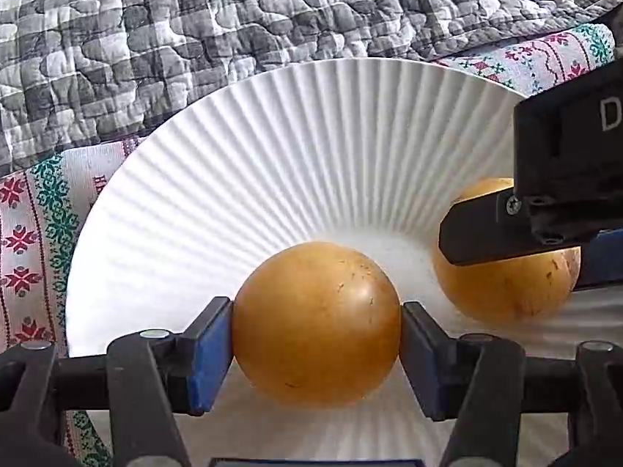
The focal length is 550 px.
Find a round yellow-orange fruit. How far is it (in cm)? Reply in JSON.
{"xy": [317, 314], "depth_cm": 13.7}
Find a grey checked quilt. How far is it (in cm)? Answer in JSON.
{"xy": [65, 9], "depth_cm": 27.1}
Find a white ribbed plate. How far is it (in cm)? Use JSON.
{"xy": [354, 152], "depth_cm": 23.7}
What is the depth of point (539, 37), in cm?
29.3
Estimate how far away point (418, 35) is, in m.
0.286
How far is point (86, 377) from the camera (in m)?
0.089
